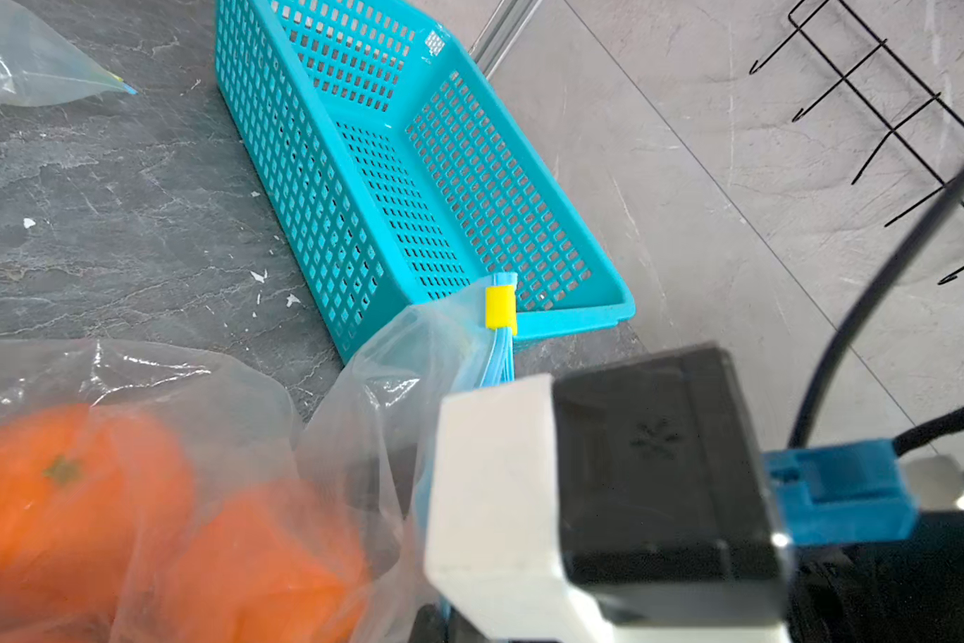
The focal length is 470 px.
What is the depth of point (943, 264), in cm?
50.6
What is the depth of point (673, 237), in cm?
66.6
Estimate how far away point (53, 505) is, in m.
0.157
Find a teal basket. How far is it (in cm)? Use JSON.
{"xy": [418, 199], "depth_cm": 48.0}
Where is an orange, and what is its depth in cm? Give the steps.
Position in the image: (79, 479)
Edge pixels: (61, 405), (61, 613)
Size in the image = 613 − 405 = 208 px
Physical size ≈ 6.7 cm
Depth = focal length × physical size ÷ size in the image = 470 × 6.7 ÷ 208 = 15.1 cm
